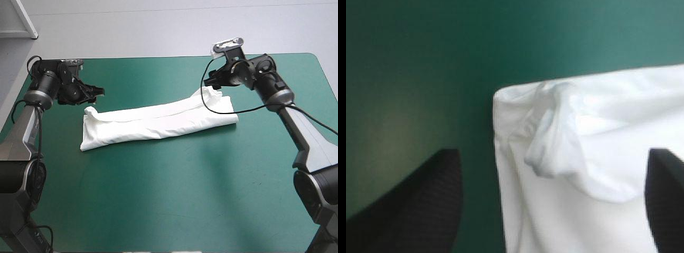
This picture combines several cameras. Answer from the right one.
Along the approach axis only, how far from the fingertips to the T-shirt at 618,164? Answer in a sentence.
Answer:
Moving straight along its axis, the tool tip reaches the level of the T-shirt at 618,164 after 103mm.
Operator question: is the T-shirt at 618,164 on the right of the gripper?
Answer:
Yes
